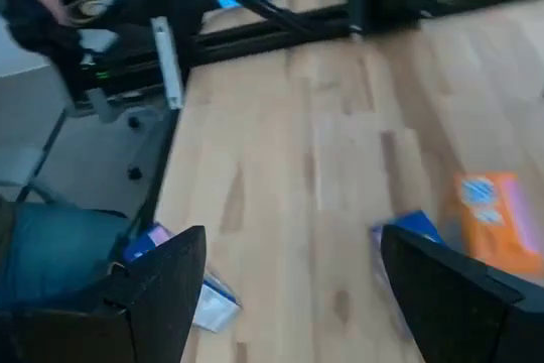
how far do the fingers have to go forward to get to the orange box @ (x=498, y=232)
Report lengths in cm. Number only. 9.6
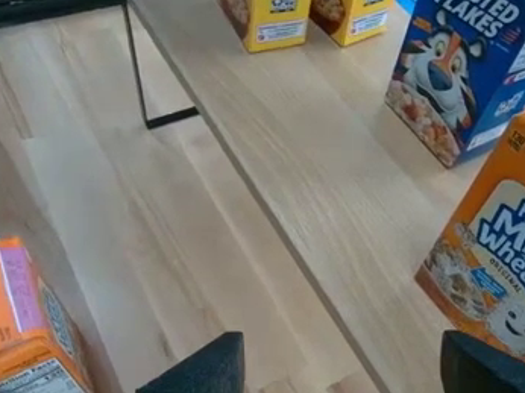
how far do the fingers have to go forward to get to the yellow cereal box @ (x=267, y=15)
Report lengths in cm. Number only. 26.6
